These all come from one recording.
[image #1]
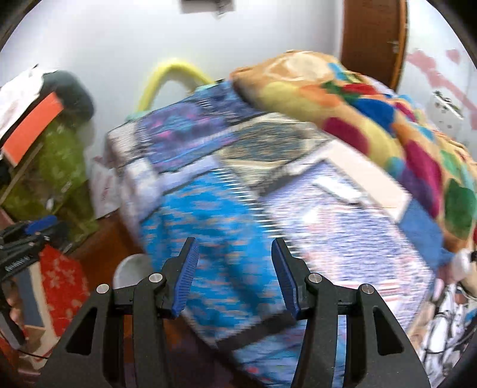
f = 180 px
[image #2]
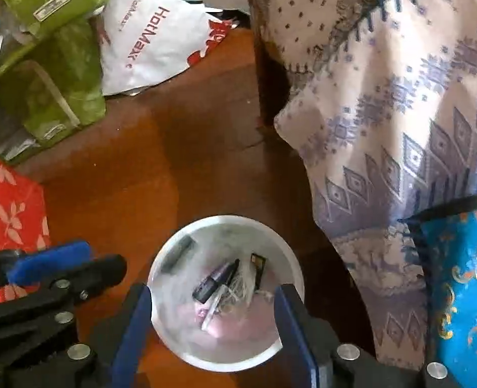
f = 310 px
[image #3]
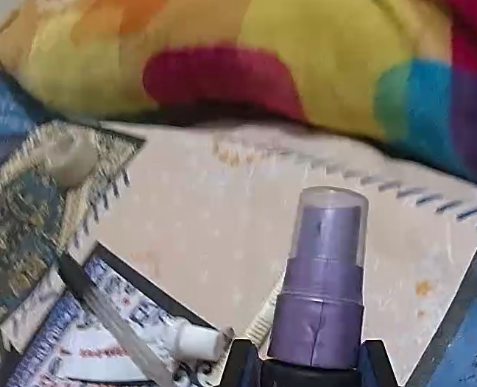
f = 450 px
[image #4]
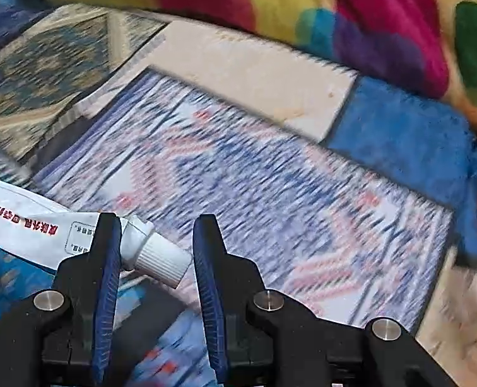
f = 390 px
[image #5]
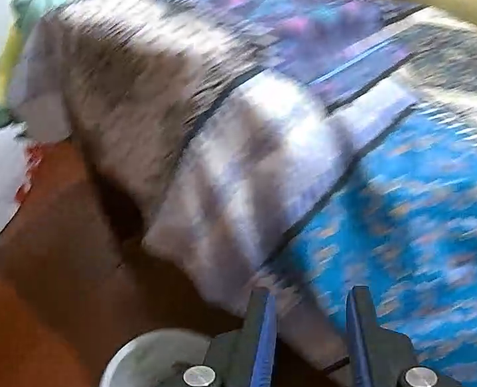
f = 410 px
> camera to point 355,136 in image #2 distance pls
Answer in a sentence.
The depth of point 355,136 in image #2 is 16.7 centimeters.
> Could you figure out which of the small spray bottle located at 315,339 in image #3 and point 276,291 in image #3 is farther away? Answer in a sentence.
Of the pair the small spray bottle located at 315,339 in image #3 and point 276,291 in image #3, the one farther out is point 276,291 in image #3.
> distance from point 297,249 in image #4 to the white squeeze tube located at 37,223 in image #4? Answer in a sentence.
The vector from point 297,249 in image #4 to the white squeeze tube located at 37,223 in image #4 has a length of 19.0 centimeters.
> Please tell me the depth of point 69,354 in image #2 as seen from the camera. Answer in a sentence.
Point 69,354 in image #2 sits 6.5 centimeters from the camera.
